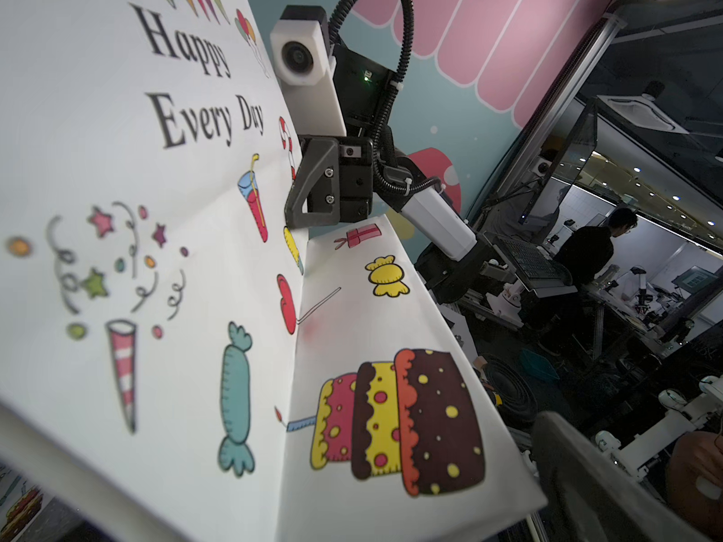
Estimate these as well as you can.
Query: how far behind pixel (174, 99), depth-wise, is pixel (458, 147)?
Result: 59.6 cm farther.
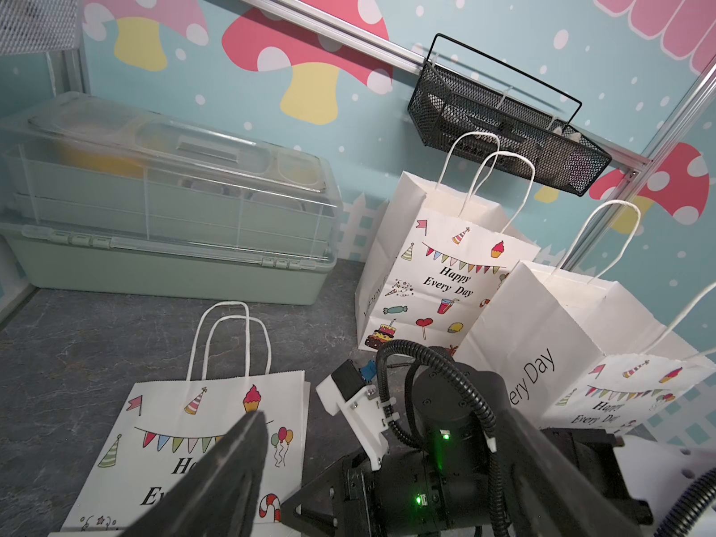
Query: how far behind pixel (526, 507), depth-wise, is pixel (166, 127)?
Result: 41.3 cm farther.
